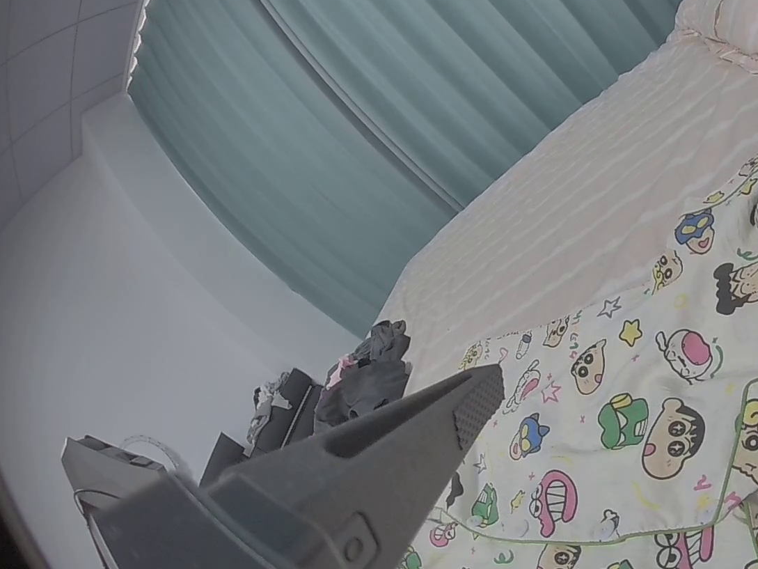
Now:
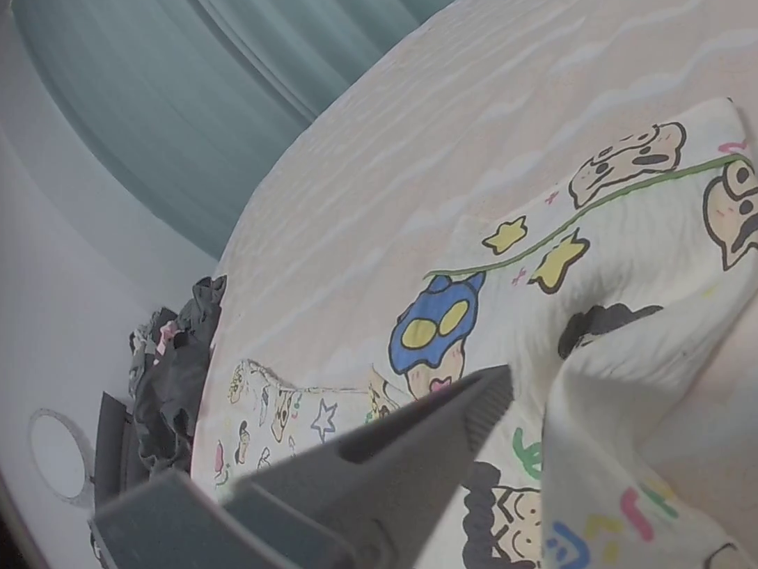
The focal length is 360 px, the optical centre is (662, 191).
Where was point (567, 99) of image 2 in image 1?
[721, 148]
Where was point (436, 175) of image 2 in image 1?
[649, 197]
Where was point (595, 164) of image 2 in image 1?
[748, 164]
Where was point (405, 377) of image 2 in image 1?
[685, 245]
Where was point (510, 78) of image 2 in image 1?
[677, 145]
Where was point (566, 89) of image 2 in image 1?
[718, 144]
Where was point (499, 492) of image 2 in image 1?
[733, 271]
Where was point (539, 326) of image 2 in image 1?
[744, 206]
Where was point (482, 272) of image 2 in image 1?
[710, 207]
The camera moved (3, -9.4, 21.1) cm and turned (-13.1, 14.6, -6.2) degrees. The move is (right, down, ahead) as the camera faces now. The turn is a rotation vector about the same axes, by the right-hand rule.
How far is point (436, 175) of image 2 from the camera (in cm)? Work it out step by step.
Match in image 1: (649, 197)
Lens distortion: too large to triangulate
Depth by eye: about 23.0 cm
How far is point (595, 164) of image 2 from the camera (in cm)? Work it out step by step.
Match in image 1: (748, 164)
Lens distortion: small
With the camera's turn undone = (748, 164) rotated by (13.1, -14.6, 6.2) degrees = (663, 85)
Parallax in y = 85 - 164 = -79 px
Pixels from centre = 85 - 191 = -106 px
Depth = (focal length * move down - pixels from centre * move ahead) / parallax = (360 * (-9.4) - (-106) * 21.1) / (-79) = (-3384 - (-2236.6)) / (-79) = -1147.4 / (-79) = 14.5 cm
